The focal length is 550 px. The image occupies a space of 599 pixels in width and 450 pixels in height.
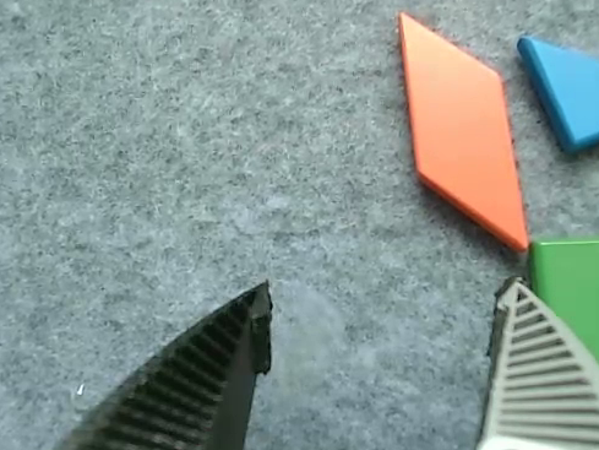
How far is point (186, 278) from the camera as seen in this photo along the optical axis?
16.3 cm

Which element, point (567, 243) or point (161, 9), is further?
point (161, 9)

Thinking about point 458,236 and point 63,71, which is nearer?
point 458,236

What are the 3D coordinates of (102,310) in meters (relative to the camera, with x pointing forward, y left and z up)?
(0.167, 0.059, -0.026)

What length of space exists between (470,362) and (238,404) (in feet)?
0.223

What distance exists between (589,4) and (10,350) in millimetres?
199

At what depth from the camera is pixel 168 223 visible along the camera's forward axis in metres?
0.168

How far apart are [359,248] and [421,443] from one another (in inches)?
2.09

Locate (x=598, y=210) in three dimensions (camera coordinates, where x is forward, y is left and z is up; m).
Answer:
(0.146, -0.079, 0.004)

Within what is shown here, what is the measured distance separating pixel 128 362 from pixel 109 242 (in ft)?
0.120

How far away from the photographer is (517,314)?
0.110 metres

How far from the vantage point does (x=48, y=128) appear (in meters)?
0.183

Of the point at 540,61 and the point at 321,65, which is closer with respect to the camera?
the point at 540,61

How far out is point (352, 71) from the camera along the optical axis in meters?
0.166

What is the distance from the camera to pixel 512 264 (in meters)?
0.147

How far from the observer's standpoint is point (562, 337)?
0.334ft

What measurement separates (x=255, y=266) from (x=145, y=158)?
0.165ft

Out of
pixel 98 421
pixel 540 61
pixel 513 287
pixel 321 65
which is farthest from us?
pixel 321 65

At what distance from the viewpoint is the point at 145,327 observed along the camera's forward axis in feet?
0.534

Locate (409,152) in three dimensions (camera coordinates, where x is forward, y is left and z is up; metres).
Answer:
(0.158, -0.032, 0.021)

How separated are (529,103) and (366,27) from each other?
53mm

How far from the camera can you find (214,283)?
16.1 cm

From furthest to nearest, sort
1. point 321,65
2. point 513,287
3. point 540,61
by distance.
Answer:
point 321,65, point 540,61, point 513,287
